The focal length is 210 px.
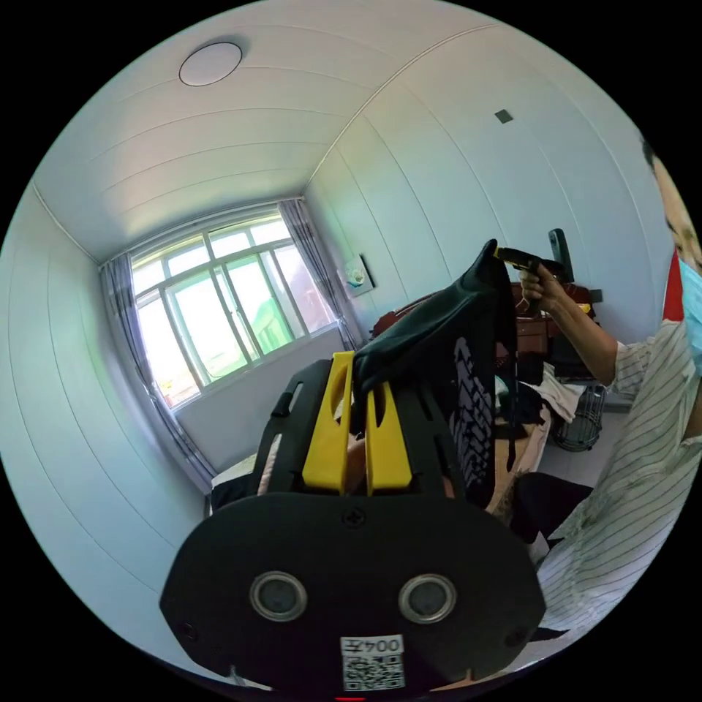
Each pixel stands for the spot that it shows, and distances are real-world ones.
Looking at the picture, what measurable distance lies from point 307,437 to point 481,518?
65 mm

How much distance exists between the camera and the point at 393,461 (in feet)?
0.221

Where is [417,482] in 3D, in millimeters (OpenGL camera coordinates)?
(21, -42, -60)

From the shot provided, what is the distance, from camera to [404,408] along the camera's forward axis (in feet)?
0.280

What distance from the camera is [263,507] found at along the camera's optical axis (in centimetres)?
4.6

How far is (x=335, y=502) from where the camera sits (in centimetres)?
4.9

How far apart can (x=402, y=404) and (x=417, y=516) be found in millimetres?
48

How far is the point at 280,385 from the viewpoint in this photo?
241.5 cm

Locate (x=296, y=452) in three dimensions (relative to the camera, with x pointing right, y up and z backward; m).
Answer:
(-0.021, -0.034, -0.068)

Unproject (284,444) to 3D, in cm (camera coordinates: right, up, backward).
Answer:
(-2.6, -3.2, -7.0)

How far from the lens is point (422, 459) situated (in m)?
0.066

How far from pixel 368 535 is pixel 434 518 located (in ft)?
0.062

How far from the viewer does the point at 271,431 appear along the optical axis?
0.245ft

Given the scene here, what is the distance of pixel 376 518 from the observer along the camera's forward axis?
0.046 m

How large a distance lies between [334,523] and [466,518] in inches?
1.48

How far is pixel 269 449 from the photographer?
68 mm

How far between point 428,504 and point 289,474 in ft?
0.147
